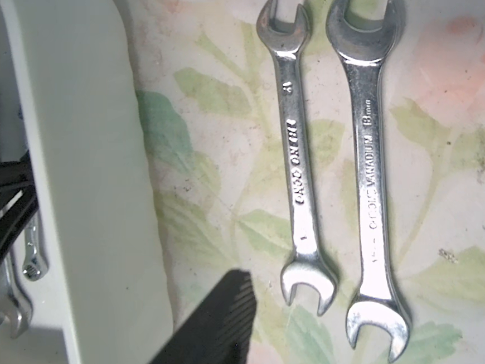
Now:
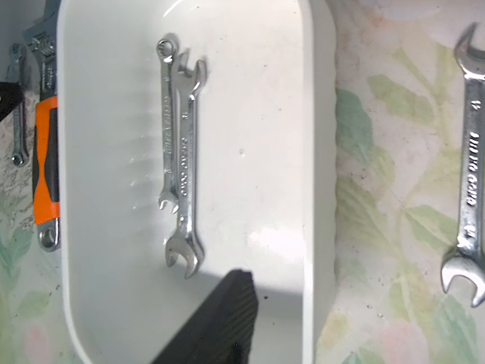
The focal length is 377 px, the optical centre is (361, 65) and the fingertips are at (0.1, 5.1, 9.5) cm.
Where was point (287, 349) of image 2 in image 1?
out of view
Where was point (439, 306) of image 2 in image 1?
[289, 320]
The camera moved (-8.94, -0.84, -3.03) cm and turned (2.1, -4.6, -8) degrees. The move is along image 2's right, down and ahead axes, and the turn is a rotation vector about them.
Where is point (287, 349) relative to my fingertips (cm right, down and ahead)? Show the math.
Match in image 1: out of view, so can't triangulate
Depth ≈ 24.6 cm
Right of the camera ≈ -4.8 cm
Down from the camera ≈ 17.4 cm
From the fingertips = (right, down, depth) − fingertips = (-4.8, 17.4, 24.6) − (0.1, 5.1, 9.5) = (-4.9, 12.3, 15.1) cm
Between the fingers? no
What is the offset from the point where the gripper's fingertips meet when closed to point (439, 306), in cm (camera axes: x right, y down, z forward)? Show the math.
Match in image 1: (289, 320)
Lens distortion: small
With the camera's turn undone = (289, 320) rotated by (-2.1, 4.6, 8) degrees = (283, 326)
Shift in x = 283 − 439 = -156 px
Pixels from centre = 283 − 361 = -78 px
Depth = (focal length × move right − pixels from centre × move ahead) ÷ shift = (377 × (-8.94) − (-78) × (-3.03)) ÷ (-156) = (-3370.38 − 236.34) ÷ (-156) = -3606.72 ÷ (-156) = 23.1 cm
Right of the camera ≈ 4.8 cm
Down from the camera ≈ 13.8 cm
From the fingertips = (right, down, depth) − fingertips = (4.8, 13.8, 23.1) − (0.1, 5.1, 9.5) = (4.7, 8.7, 13.6) cm
Between the fingers? no
